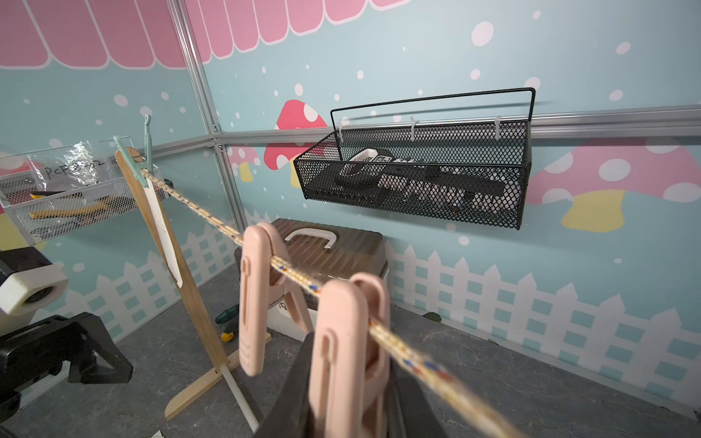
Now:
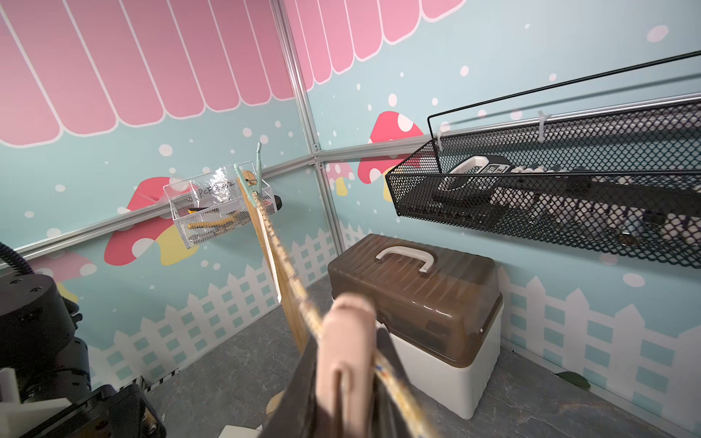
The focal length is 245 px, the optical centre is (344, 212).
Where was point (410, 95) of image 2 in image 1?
[316, 88]
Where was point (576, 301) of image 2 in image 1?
[433, 260]
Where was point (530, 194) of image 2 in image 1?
[403, 179]
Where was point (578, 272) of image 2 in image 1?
[435, 238]
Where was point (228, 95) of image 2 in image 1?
[90, 50]
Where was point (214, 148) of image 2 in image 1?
[69, 114]
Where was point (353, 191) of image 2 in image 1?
[260, 177]
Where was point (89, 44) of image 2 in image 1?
out of view
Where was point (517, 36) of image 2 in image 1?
[397, 55]
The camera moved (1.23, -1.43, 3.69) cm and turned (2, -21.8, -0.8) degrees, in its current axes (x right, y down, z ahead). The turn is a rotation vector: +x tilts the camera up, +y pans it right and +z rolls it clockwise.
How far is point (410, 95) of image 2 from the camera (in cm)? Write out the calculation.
Same point in image 1: (316, 88)
Lens distortion: small, but non-square pixels can throw off triangulation
Estimated depth ≈ 55.6 cm
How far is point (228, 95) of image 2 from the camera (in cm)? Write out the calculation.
Same point in image 1: (90, 50)
Lens distortion: small, but non-square pixels can throw off triangulation
Estimated depth ≈ 75.1 cm
